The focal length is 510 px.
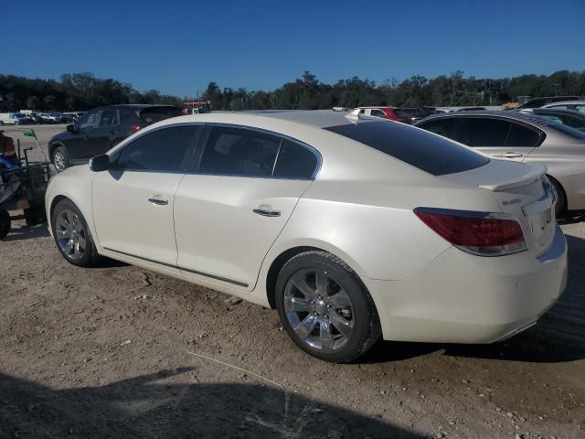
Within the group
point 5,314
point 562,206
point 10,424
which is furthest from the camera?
point 562,206

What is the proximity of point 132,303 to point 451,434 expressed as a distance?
9.06ft

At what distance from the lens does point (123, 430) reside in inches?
103

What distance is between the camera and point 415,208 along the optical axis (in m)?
2.79

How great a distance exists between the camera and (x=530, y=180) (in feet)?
10.1

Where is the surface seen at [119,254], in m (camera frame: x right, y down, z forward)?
(-1.53, 0.31, 4.49)

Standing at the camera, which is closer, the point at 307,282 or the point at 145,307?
the point at 307,282

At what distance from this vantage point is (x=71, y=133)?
12742 millimetres

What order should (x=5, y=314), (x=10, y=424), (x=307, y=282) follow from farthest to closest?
1. (x=5, y=314)
2. (x=307, y=282)
3. (x=10, y=424)

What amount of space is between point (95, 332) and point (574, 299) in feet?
12.4

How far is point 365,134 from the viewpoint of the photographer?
11.4 ft

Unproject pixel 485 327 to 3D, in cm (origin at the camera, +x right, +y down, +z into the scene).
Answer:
(104, 59, 275)

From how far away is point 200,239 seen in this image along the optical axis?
371 centimetres

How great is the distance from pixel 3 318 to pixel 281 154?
2573 mm

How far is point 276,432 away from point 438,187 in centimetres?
157

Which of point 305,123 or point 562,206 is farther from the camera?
point 562,206

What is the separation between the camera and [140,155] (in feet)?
14.4

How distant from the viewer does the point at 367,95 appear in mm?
56781

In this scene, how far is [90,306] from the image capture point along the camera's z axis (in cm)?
420

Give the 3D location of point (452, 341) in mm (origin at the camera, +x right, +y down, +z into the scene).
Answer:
(912, 698, 2908)

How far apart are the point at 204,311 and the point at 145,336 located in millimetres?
554

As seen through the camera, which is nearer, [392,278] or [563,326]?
[392,278]

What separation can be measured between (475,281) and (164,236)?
2371mm
